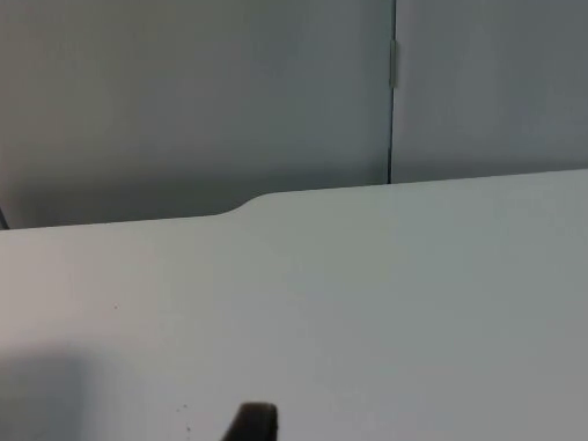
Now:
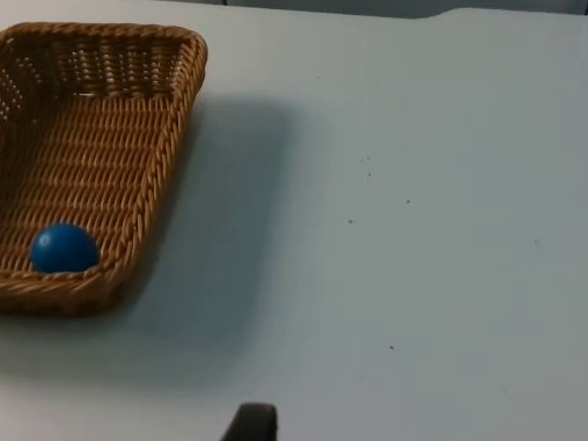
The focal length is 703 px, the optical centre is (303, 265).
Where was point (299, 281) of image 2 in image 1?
out of view
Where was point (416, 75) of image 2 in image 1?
[225, 285]
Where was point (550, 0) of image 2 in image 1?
[350, 172]
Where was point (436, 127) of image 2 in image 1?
[256, 350]
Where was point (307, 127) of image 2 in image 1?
[106, 378]
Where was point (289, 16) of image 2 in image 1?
[75, 232]
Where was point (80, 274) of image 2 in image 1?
out of view
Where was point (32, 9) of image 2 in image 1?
out of view
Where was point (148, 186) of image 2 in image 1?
out of view
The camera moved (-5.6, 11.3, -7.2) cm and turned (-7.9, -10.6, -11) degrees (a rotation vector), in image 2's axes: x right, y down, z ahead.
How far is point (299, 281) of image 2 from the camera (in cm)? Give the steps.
Same point in image 1: out of view, so can't triangulate
Depth by eye ≈ 50.2 cm
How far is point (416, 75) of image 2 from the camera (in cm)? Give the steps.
Same point in image 1: (225, 285)
Lens distortion: small
With the camera's turn undone = (225, 285) rotated by (7.9, 10.6, 11) degrees = (362, 185)
Parallax in y = 185 - 75 = 110 px
Pixels from centre = 185 - 265 = -80 px
Depth = (focal length * move down - pixels from centre * move ahead) / parallax = (703 * 11.3 - (-80) * (-7.2)) / 110 = (7943.9 - 576) / 110 = 7367.9 / 110 = 67.0 cm
